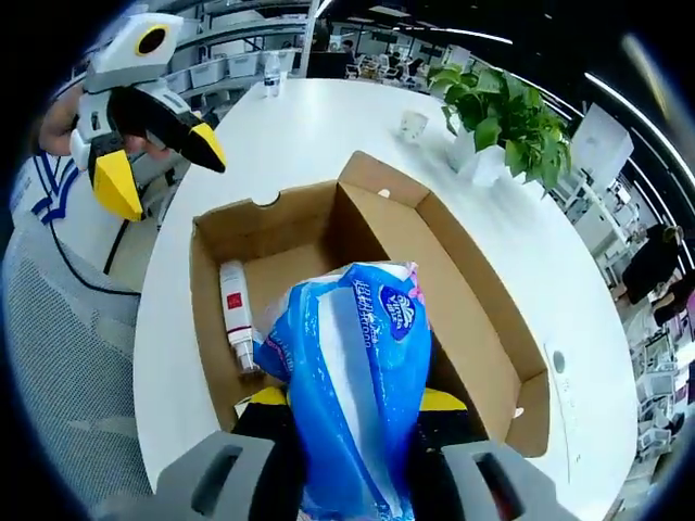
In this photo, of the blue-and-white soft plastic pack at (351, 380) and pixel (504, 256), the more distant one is pixel (504, 256).
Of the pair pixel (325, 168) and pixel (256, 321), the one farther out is pixel (325, 168).
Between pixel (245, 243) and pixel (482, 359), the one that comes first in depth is pixel (482, 359).
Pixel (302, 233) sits 10.2 inches from the camera.
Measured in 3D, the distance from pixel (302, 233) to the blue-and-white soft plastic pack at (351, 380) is 8.5 inches.
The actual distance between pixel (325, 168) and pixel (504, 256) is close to 14.5 inches.
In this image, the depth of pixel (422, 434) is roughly 2.4 inches.
